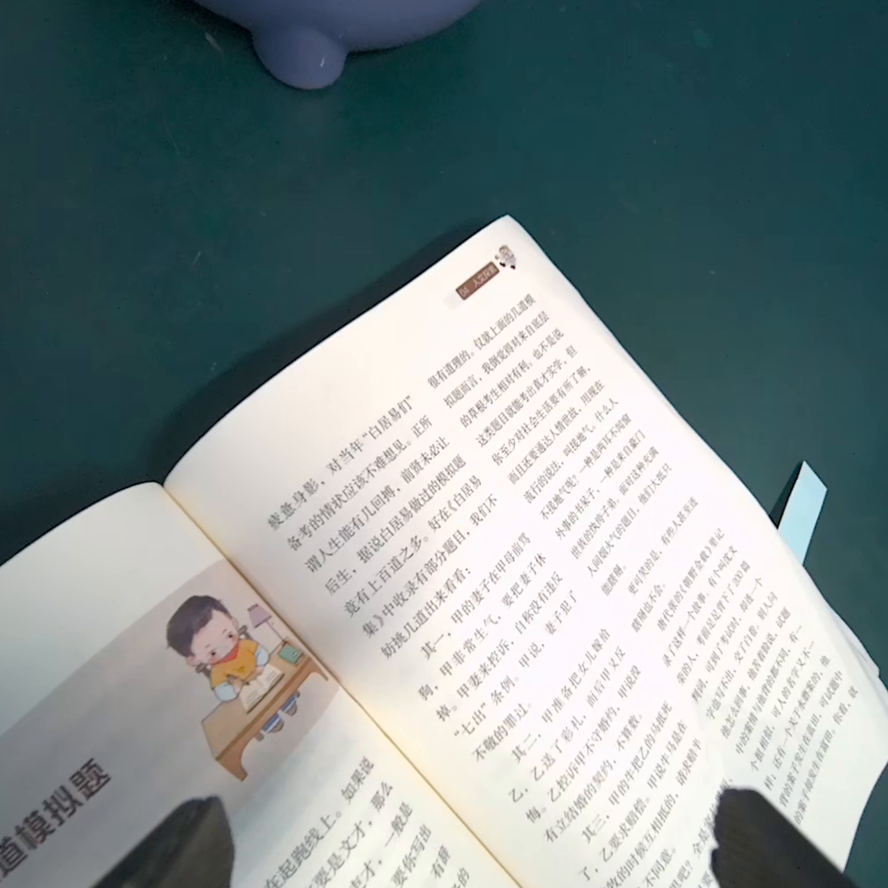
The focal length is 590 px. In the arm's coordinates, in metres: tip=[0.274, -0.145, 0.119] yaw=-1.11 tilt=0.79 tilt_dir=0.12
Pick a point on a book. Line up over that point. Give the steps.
Book: at (452, 623)
Where the gripper would land: (383, 703)
Error right in the picture: about 0.020 m
Error up in the picture: about 0.020 m
Picture right, in the arm's axes = (cos(yaw), sin(yaw)) = (cos(-1.11), sin(-1.11)) = (0.445, -0.896)
Picture up, in the arm's axes = (-sin(yaw), cos(yaw)) = (0.896, 0.445)
Move = error right * picture right + error up * picture up = 0.020 * (0.445, -0.896) + 0.020 * (0.896, 0.445) = (0.027, -0.009) m
Goal = tip + move = (0.274, -0.145) + (0.027, -0.009) = (0.301, -0.154) m
Length of the move = sqrt(0.027^2 + (-0.009)^2) = 0.028 m
Already lined up (within 0.02 m)? 0.028 >= 0.02, so no
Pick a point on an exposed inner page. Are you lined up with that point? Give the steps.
Exposed inner page: at (551, 594)
Where the gripper would land: (383, 703)
Error right in the picture: about 0.054 m
Error up in the picture: about 0.029 m
Picture right, in the arm's axes = (cos(yaw), sin(yaw)) = (cos(-1.11), sin(-1.11)) = (0.445, -0.896)
Picture up, in the arm's axes = (-sin(yaw), cos(yaw)) = (0.896, 0.445)
Move = error right * picture right + error up * picture up = 0.054 * (0.445, -0.896) + 0.029 * (0.896, 0.445) = (0.050, -0.035) m
Goal = tip + move = (0.274, -0.145) + (0.050, -0.035) = (0.324, -0.180) m
Length of the move = sqrt(0.050^2 + (-0.035)^2) = 0.061 m
Lined up (within 0.02 m)? 0.061 >= 0.02, so no
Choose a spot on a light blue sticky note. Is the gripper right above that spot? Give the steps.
Light blue sticky note: at (808, 492)
Where the gripper would land: (383, 703)
Error right in the picture: about 0.194 m
Error up in the picture: about 0.072 m
Picture right, in the arm's axes = (cos(yaw), sin(yaw)) = (cos(-1.11), sin(-1.11)) = (0.445, -0.896)
Picture up, in the arm's axes = (-sin(yaw), cos(yaw)) = (0.896, 0.445)
Move = error right * picture right + error up * picture up = 0.194 * (0.445, -0.896) + 0.072 * (0.896, 0.445) = (0.151, -0.142) m
Goal = tip + move = (0.274, -0.145) + (0.151, -0.142) = (0.425, -0.287) m
Length of the move = sqrt(0.151^2 + (-0.142)^2) = 0.207 m
Lined up (within 0.02 m)? 0.207 >= 0.02, so no
